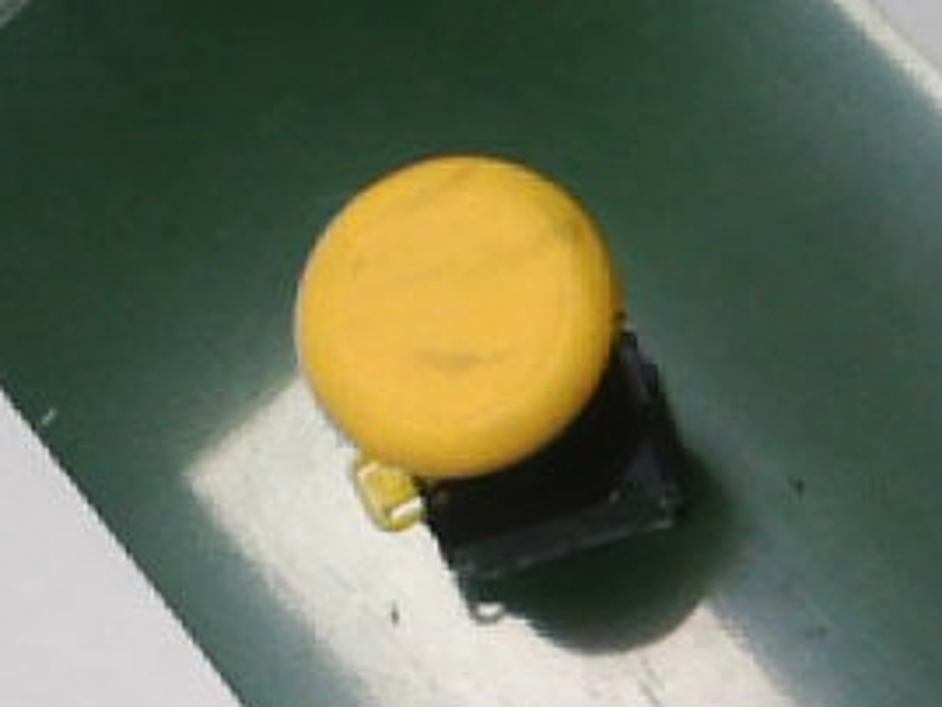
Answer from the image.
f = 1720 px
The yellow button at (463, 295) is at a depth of 19.5 cm.
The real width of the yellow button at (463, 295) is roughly 3.7 cm.
